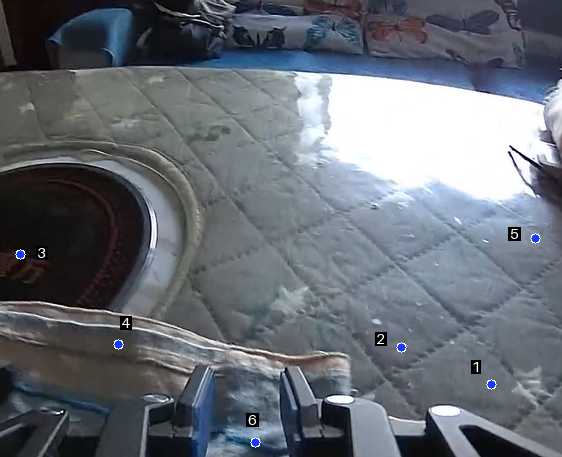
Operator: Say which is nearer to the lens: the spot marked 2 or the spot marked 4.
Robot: spot marked 4
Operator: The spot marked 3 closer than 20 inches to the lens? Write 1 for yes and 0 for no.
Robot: 1
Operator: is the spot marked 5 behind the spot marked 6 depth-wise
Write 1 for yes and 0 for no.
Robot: 1
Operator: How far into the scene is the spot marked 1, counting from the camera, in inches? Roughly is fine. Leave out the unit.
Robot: 8
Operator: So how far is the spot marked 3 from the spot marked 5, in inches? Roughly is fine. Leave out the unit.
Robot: 13
